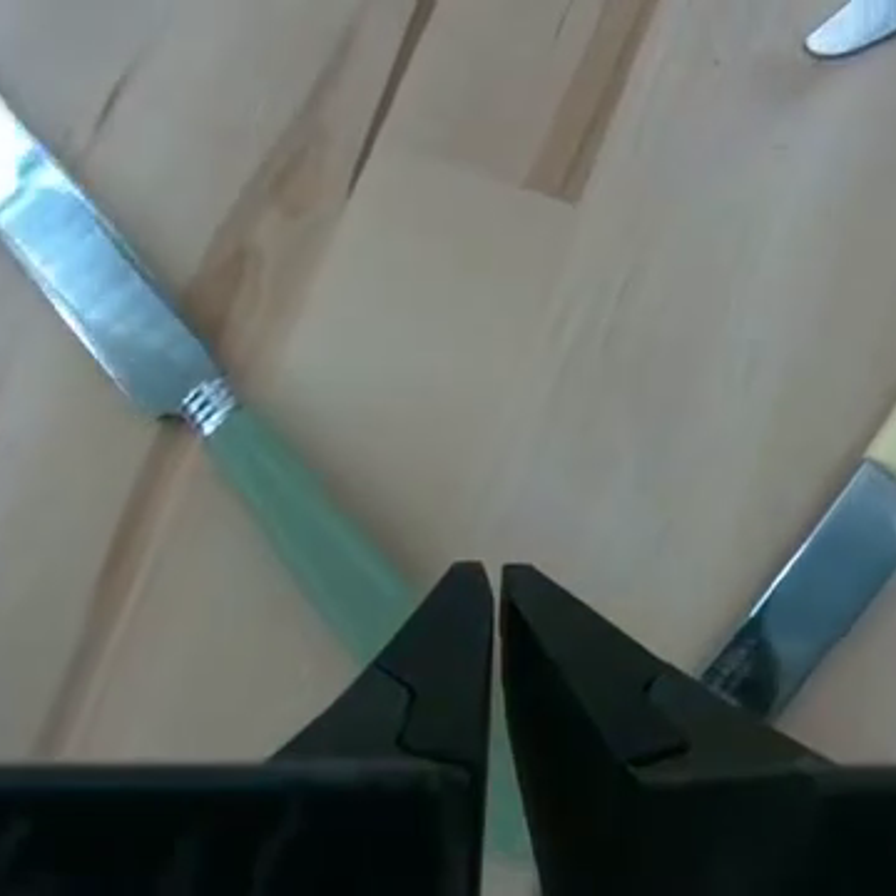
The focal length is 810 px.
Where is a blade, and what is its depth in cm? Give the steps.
Position in the image: (73, 252)
Edge pixels: (1, 233), (69, 180)
Size in pixels = √((69 − 1)² + (233 − 180)²) = 86 px
Physical size ≈ 1.8 cm
Distance from the camera = focal length × physical size / size in pixels = 810 × 1.8 / 86 = 17.0 cm
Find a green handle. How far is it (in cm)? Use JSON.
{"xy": [359, 596], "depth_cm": 15.0}
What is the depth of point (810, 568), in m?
0.148
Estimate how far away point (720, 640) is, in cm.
14.9
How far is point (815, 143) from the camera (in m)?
0.162
